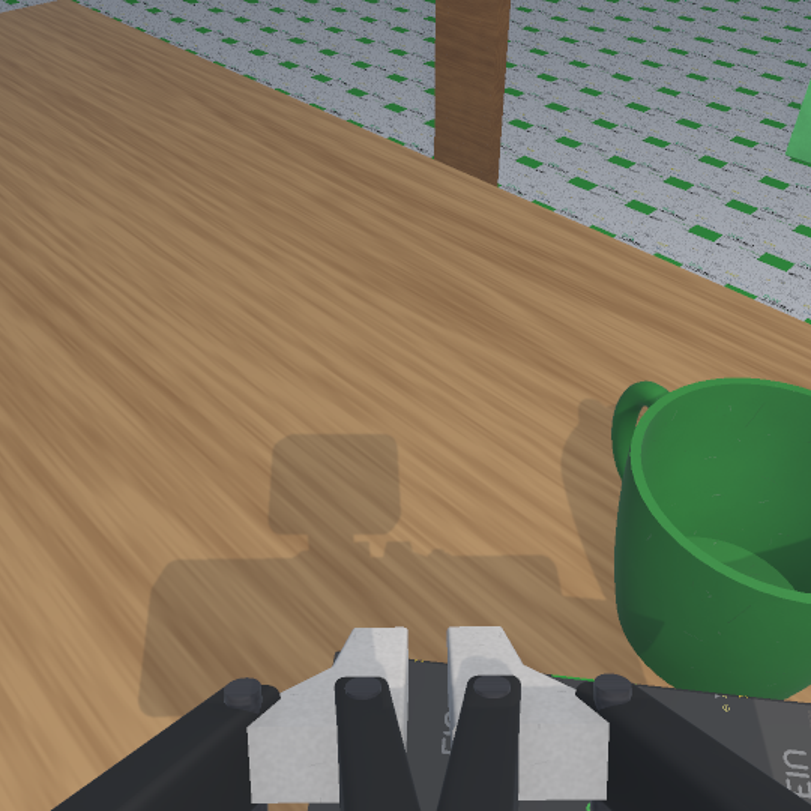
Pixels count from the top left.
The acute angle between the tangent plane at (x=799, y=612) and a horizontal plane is 89°.
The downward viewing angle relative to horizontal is 43°.
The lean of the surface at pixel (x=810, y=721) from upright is 75°.
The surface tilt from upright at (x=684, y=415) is 2°.
